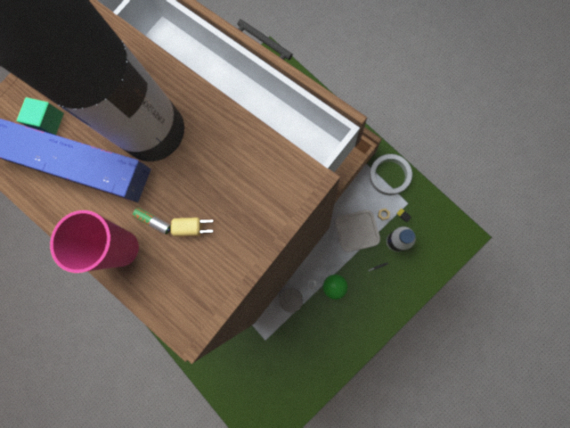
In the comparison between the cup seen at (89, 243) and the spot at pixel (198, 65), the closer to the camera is the cup seen at (89, 243).
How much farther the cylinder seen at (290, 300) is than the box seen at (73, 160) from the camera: 15.8 inches.
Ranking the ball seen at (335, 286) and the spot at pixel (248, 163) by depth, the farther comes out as the ball seen at (335, 286).
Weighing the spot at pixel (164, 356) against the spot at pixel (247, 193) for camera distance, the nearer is the spot at pixel (247, 193).
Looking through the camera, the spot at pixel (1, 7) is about 9.7 inches away.
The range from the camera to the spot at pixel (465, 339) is 67.2 inches.
